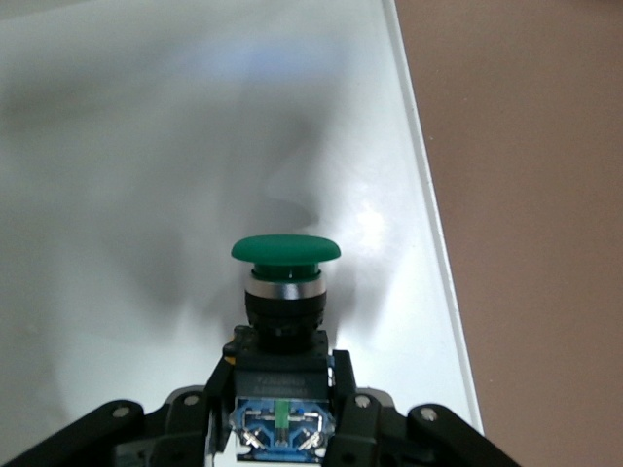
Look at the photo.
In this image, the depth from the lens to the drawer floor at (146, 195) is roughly 20.7 cm.
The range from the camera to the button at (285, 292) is 13.0 cm.
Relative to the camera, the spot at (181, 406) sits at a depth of 11.4 cm.
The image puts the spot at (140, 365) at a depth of 21.9 cm.
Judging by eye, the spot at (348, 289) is 22.4 cm from the camera.
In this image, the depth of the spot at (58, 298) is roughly 21.2 cm.
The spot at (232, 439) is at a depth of 19.3 cm.
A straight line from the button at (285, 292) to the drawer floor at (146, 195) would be 12.0 cm long.
